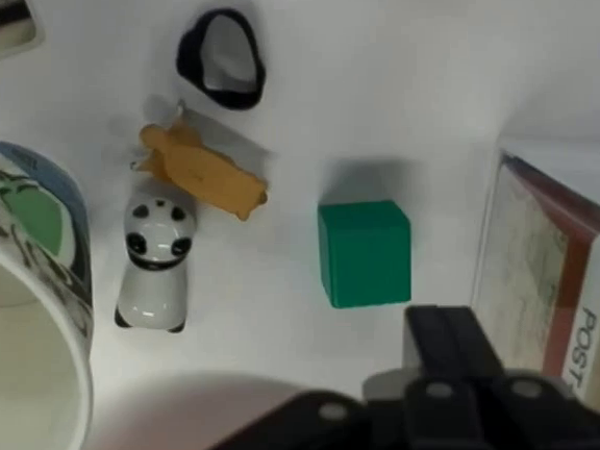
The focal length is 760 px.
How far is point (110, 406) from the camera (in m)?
0.31
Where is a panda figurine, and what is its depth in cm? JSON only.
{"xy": [159, 221], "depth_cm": 26.6}
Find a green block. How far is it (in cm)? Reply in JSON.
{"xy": [364, 228], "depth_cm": 26.7}
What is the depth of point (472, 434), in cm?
11.2
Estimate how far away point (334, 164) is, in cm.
28.5
